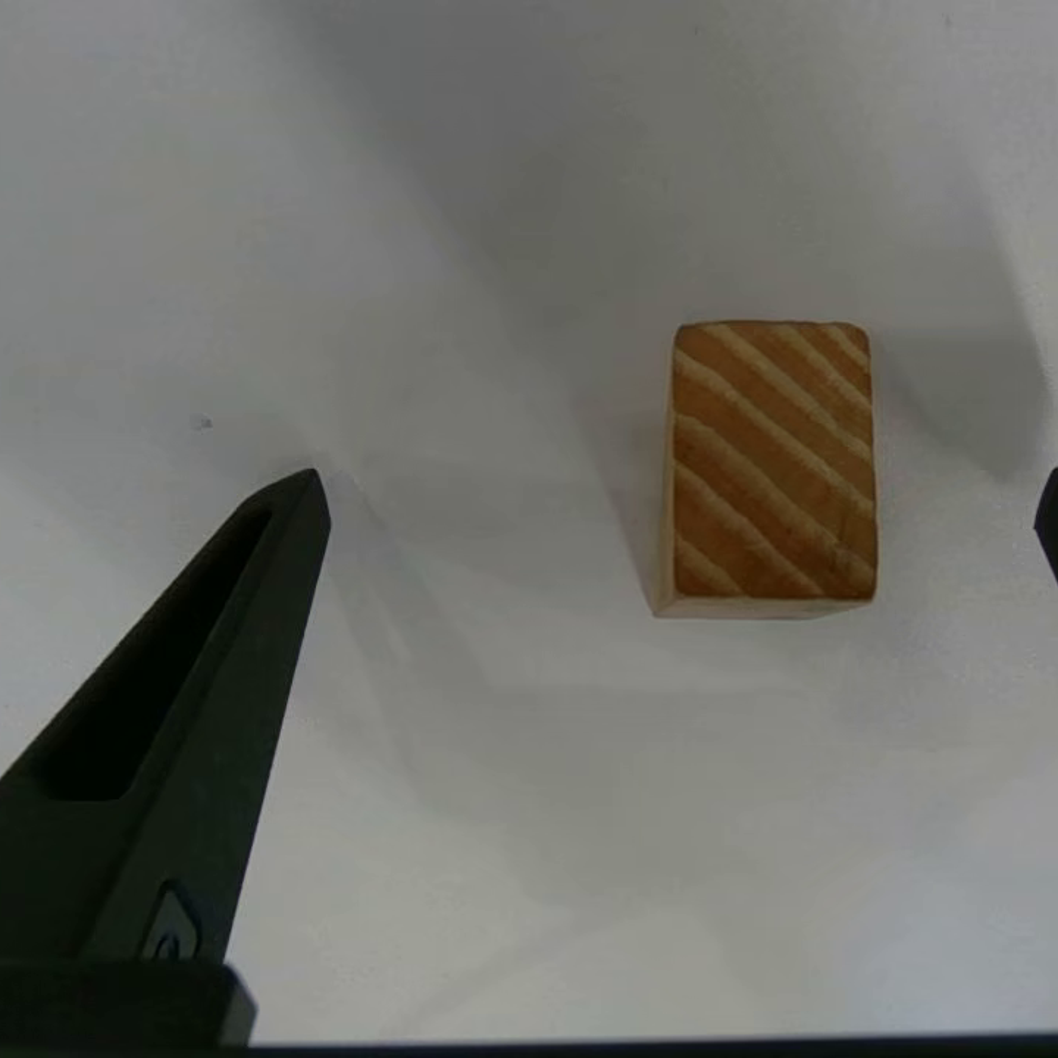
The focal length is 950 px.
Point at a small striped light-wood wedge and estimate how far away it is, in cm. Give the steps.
Position in the image: (766, 548)
Edge pixels: (666, 469), (873, 469)
Apparent span = 873 − 666 = 207 px
Real span ≈ 2.5 cm
Distance = focal length × real span ÷ apparent span = 950 × 2.5 ÷ 207 = 11.5 cm
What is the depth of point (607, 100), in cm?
10.5
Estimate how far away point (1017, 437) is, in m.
0.132
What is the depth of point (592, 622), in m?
0.149
